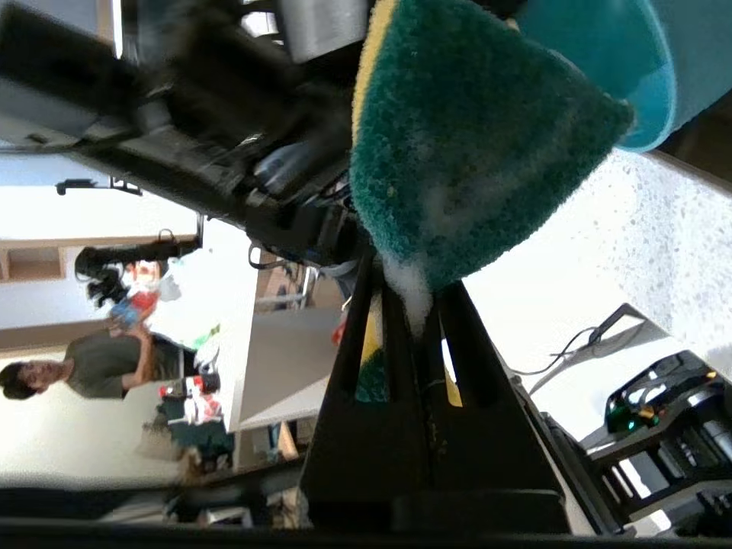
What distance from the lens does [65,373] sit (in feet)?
9.495

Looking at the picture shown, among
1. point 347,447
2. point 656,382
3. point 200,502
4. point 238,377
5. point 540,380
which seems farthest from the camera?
point 238,377

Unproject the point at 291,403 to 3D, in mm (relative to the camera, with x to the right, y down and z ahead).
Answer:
(-269, 465, 1762)

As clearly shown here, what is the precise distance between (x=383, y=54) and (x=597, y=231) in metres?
0.355

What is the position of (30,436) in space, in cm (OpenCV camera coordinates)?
(-225.1, 108.8, 322.8)

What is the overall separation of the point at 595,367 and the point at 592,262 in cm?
81.9

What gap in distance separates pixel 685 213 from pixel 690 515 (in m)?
0.949

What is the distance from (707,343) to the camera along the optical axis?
324mm

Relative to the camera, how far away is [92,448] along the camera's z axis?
344.7cm

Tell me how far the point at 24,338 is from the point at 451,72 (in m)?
3.817

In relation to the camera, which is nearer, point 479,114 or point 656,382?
point 479,114

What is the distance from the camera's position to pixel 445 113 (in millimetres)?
92

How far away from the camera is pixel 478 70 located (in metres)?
0.090

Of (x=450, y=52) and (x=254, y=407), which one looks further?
(x=254, y=407)

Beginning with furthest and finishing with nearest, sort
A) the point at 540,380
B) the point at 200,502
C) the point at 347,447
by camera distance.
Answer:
the point at 540,380 → the point at 200,502 → the point at 347,447

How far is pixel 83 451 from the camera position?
3.422 metres

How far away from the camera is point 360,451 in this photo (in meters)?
0.076

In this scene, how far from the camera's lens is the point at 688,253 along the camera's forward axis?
33.2 cm

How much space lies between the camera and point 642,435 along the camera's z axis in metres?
0.932

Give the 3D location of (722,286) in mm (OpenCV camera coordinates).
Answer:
(228, 8, 315)

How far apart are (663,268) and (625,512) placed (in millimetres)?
673

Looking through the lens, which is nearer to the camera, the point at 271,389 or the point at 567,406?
the point at 567,406

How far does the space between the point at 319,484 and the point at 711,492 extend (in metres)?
1.091
